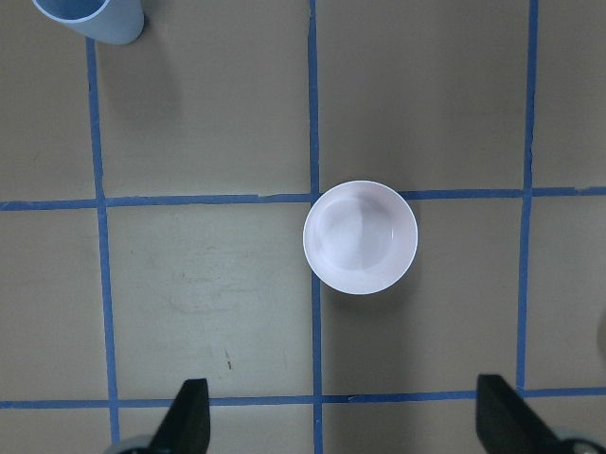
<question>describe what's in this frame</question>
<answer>A top-down wrist-camera view of a gray surface marked with a blue grid, with a pale pinkish round dish near the center, part of a blue cup-like object at the top left, and dark gripper fingers at the bottom edge.</answer>
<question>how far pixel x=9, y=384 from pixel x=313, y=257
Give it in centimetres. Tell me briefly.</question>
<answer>About 38.8 centimetres apart.</answer>
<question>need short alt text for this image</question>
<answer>Pale dish on a blue-gridded gray surface</answer>
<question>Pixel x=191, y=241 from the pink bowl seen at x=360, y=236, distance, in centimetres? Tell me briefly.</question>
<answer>19.0 centimetres or so.</answer>
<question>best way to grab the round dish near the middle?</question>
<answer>Pinch it gently by the rim with one finger inside and one outside, then lift it straight up and keep it level.</answer>
